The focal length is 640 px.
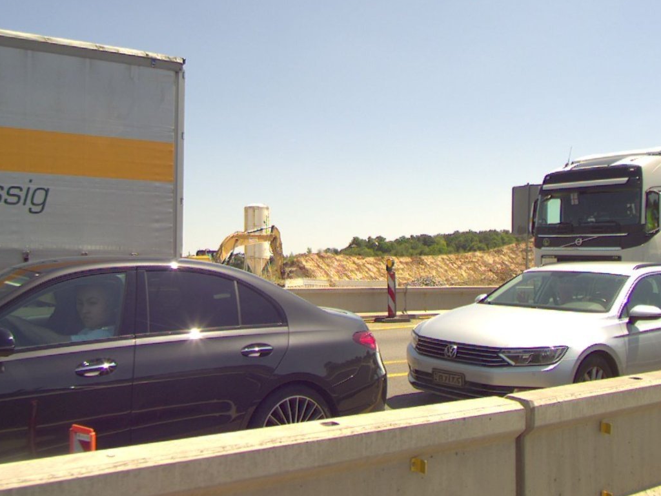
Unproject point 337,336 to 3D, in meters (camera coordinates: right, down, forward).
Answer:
(0.03, 0.57, 4.31)

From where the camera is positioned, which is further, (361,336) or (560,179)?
(560,179)

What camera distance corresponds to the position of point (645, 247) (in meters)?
14.0

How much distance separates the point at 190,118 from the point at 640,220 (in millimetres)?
9931

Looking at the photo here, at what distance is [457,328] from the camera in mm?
6281

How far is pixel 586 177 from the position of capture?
14967mm

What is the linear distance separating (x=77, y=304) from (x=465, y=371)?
3655 mm

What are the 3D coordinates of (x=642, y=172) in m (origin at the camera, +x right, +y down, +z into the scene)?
(6.24, -1.47, 14.02)

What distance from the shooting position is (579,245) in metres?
14.8

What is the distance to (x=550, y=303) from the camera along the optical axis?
7.64 metres

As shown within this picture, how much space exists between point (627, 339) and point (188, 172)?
542 centimetres

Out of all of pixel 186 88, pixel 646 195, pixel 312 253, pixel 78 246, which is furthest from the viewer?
pixel 312 253

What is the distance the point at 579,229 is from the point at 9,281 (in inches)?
526

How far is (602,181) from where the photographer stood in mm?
14499

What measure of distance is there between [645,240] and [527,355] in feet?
31.1

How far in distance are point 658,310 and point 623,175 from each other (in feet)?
29.3

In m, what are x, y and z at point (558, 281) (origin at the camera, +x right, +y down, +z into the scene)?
(2.62, 0.38, 7.97)

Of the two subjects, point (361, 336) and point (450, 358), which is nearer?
point (361, 336)

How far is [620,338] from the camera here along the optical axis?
636 cm

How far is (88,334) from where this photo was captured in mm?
3633

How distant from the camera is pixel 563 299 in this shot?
7.87 m

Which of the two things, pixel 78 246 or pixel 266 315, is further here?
pixel 78 246

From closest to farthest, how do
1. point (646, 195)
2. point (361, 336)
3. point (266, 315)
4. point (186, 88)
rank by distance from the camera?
1. point (266, 315)
2. point (361, 336)
3. point (186, 88)
4. point (646, 195)
